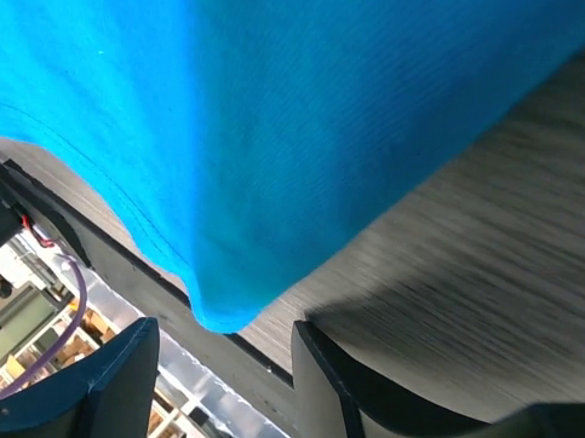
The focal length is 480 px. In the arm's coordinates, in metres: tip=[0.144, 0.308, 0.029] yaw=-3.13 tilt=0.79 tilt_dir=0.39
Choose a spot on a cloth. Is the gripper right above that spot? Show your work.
Cloth: at (247, 116)
Going straight down, the gripper lands at: (223, 324)
Error right in the picture ≈ -0.005 m (measured in the arm's xy plane; from this camera angle, the point appears right of the landing spot)
Error up in the picture ≈ 0.078 m
Picture right, in the arm's axes = (cos(yaw), sin(yaw)) = (cos(-3.13), sin(-3.13)) = (-1.000, -0.012)
Picture up, in the arm's axes = (-sin(yaw), cos(yaw)) = (0.012, -1.000)
Move = error right * picture right + error up * picture up = -0.005 * (-1.000, -0.012) + 0.078 * (0.012, -1.000) = (0.006, -0.078) m
New position = tip + move = (0.144, 0.308) + (0.006, -0.078) = (0.150, 0.230) m
Length of the move = sqrt(0.006^2 + (-0.078)^2) = 0.078 m
Lined up (within 0.02 m)? 0.078 >= 0.02, so no
